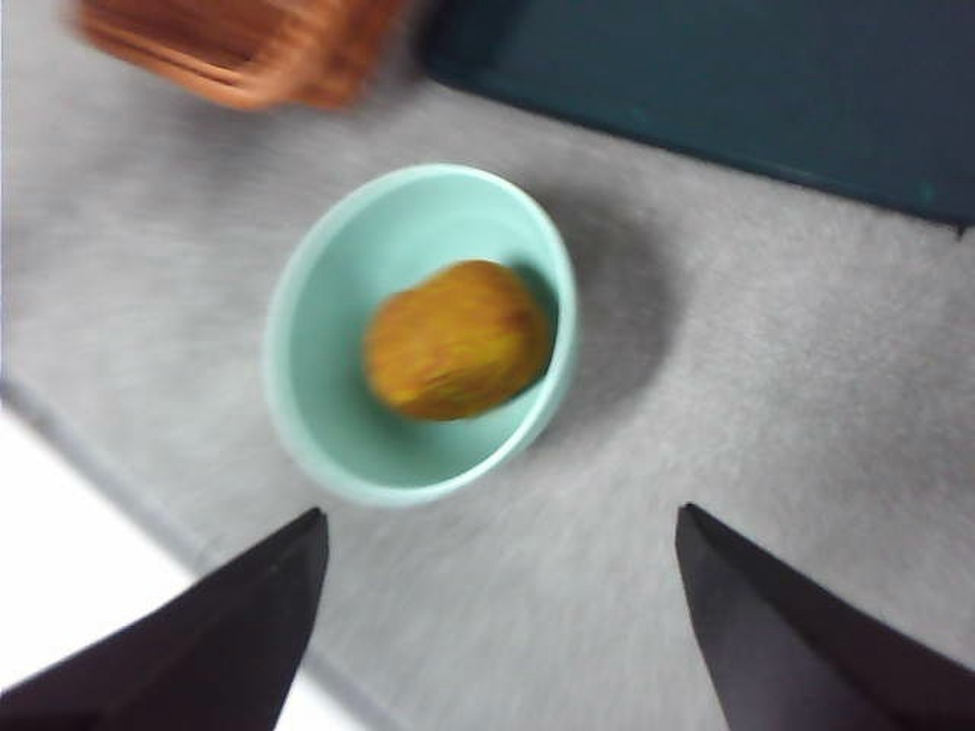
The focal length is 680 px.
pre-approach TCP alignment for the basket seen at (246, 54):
Left by 5.5 inches, up by 3.7 inches.
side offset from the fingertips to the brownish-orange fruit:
Left by 0.7 inches.
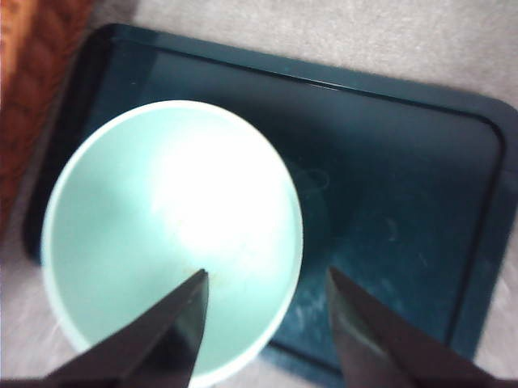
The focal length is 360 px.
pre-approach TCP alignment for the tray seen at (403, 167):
Right by 2.8 inches, up by 0.6 inches.
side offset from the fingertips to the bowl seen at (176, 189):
Left by 2.0 inches.
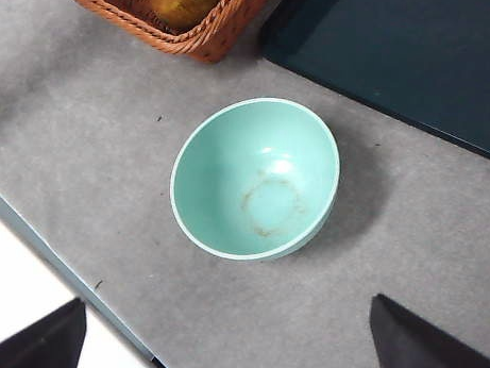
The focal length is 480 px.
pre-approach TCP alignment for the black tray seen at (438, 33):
Right by 6.4 inches, up by 2.2 inches.
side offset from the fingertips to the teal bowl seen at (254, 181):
Right by 0.8 inches.
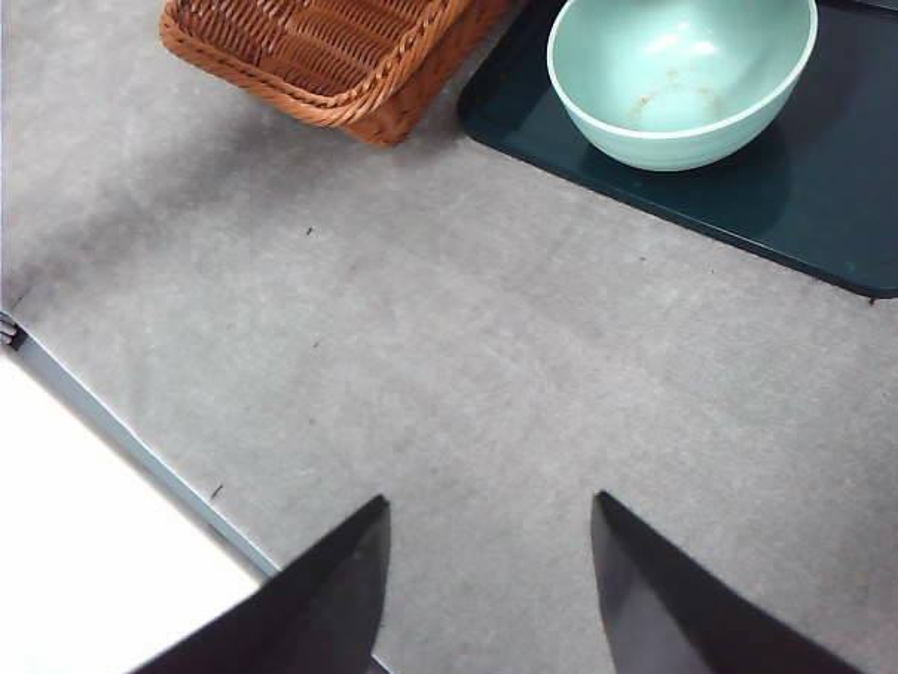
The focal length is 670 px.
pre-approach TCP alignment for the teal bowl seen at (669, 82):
Right by 3.9 inches, up by 3.1 inches.
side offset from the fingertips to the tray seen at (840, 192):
Right by 6.6 inches.
